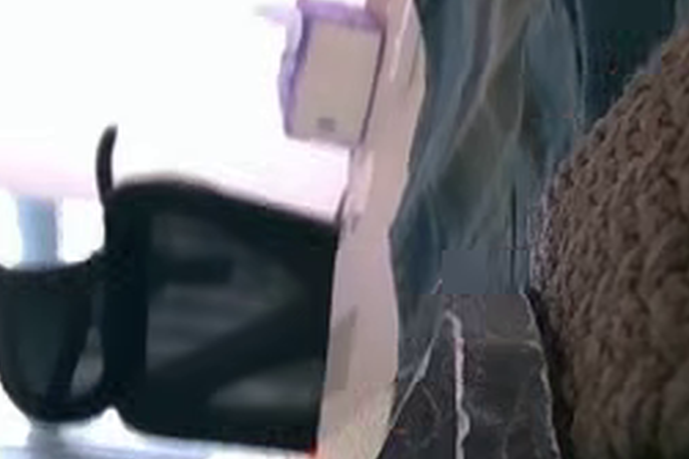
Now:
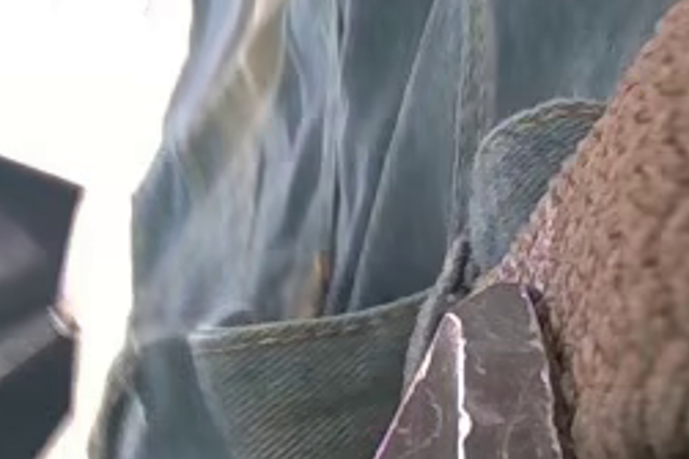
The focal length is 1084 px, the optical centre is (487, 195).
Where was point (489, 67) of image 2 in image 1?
out of view
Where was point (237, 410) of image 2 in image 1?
hidden
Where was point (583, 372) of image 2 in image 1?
on the gripper
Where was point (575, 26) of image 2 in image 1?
out of view
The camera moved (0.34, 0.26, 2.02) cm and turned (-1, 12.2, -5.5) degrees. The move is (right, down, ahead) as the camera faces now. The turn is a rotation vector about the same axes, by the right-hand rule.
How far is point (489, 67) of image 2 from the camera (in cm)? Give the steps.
In image 1: out of view, so can't triangulate
Depth by eye ≈ 21.7 cm
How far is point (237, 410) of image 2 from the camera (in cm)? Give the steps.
In image 1: hidden, so can't triangulate
Depth by eye ≈ 18.0 cm
